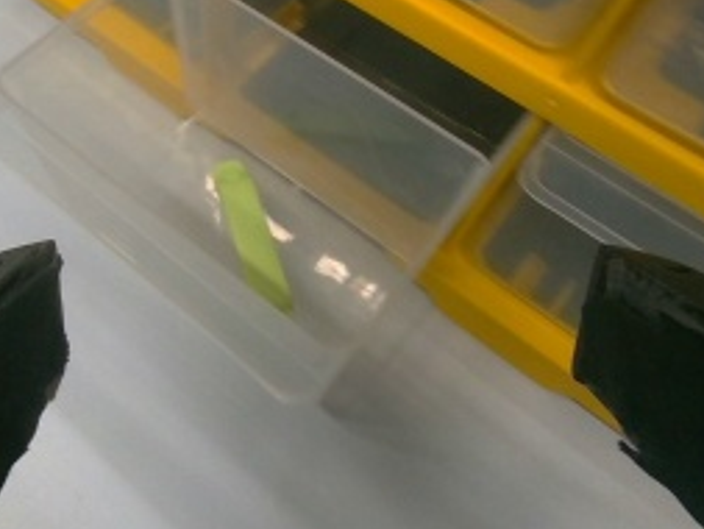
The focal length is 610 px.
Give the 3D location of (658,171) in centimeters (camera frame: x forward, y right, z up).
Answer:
(15.0, 6.9, 2.2)

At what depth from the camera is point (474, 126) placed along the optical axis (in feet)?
0.594

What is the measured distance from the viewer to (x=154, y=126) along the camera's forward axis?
0.877 feet

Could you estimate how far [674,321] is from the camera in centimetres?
7.9

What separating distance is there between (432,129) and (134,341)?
0.138 m

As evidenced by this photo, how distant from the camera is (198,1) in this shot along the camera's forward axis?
7.10 inches

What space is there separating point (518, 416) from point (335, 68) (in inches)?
5.80

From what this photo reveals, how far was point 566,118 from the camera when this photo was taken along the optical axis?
6.06 inches

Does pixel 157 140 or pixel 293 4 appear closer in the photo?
pixel 293 4

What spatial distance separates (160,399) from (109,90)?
5.88 inches

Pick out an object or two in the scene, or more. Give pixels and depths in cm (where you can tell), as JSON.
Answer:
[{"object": "green stick", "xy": [254, 238], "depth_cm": 21.7}, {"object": "pulled-out clear drawer", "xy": [226, 268]}]

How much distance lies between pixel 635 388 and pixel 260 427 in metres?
0.160

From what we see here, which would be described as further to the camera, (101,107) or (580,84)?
(101,107)

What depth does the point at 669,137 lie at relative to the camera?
148mm

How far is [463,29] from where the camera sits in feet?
0.506

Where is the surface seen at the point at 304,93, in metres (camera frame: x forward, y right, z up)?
(0.189, -0.015, 0.054)

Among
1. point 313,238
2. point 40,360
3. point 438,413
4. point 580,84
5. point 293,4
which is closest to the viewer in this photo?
point 40,360

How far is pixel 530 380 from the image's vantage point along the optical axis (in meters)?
0.246
